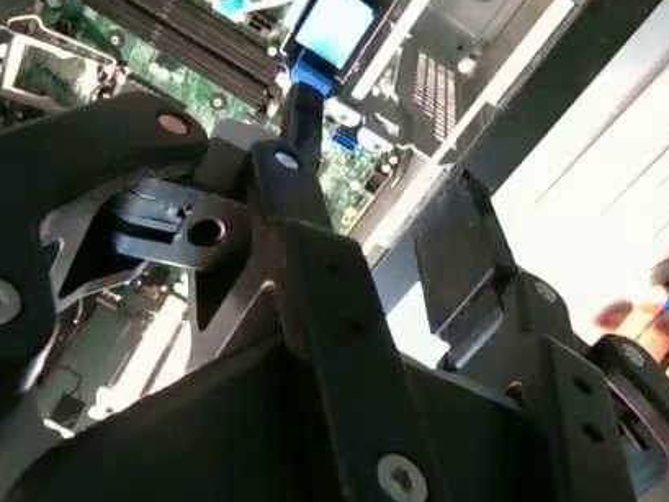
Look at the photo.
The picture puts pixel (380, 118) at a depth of 27.2 cm.
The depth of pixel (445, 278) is 13.6 cm.
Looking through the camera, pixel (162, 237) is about 10.7 cm away.
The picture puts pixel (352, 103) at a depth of 25.8 cm.
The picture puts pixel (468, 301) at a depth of 12.7 cm.
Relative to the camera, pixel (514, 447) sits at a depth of 8.7 cm.
